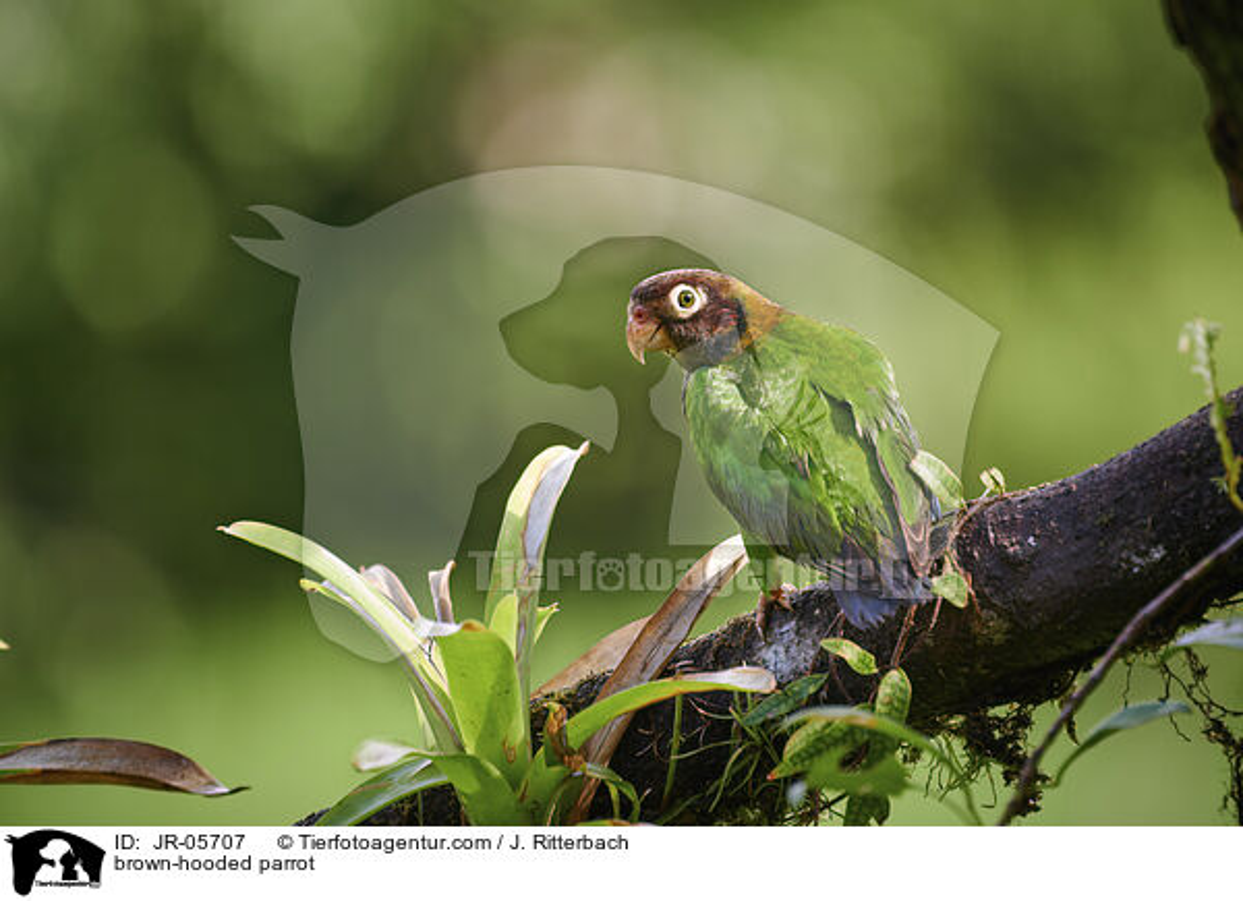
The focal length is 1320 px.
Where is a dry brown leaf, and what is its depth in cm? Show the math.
Position in the image: (659, 647)
Opposite edges: (572, 819), (736, 535)
Apparent size = sqrt((736 - 572)^2 + (819 - 535)^2) = 328 px
Actual size: about 14.6 cm
Distance from the camera = focal length * actual size / apparent size = 1320 * 14.6 / 328 = 58.8 cm
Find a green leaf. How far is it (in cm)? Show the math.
Position in the image: (529, 545)
Opposite edges: (523, 694), (550, 448)
Apparent size = sqrt((550 - 523)^2 + (694 - 448)^2) = 247 px
Actual size: about 11.2 cm
Distance from the camera = focal length * actual size / apparent size = 1320 * 11.2 / 247 = 59.9 cm
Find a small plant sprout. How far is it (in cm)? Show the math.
Position in the image: (498, 672)
Opposite edges: (224, 531), (771, 684)
Apparent size = sqrt((771 - 224)^2 + (684 - 531)^2) = 568 px
Actual size: about 24.2 cm
Distance from the camera = focal length * actual size / apparent size = 1320 * 24.2 / 568 = 56.2 cm
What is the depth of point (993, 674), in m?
0.561
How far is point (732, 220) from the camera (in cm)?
79.0
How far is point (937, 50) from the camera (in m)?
0.841
